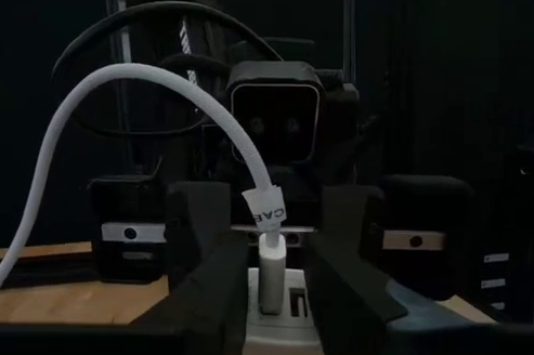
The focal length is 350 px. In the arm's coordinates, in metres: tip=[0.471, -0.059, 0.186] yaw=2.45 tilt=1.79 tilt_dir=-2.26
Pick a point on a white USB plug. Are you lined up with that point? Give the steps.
White USB plug: pixel (270, 272)
Where the gripper would land, going straight down: (273, 247)
Offset right in the picture ≈ -0.002 m
Offset up in the picture ≈ -0.010 m
Picture right, in the arm's axes = (cos(yaw), sin(yaw)) = (cos(2.45), sin(2.45)) = (-0.770, 0.638)
Picture up, in the arm's axes = (-sin(yaw), cos(yaw)) = (-0.638, -0.770)
Move = offset right × picture right + offset up × picture up = -0.002 × (-0.770, 0.638) + (-0.010) × (-0.638, -0.770) = (0.008, 0.006) m
New position = tip + move = (0.471, -0.059) + (0.008, 0.006) = (0.479, -0.053) m
Distance to move = √(0.008² + 0.006²) = 0.010 m
Lined up (within 0.02 m)? 0.010 < 0.02, so yes
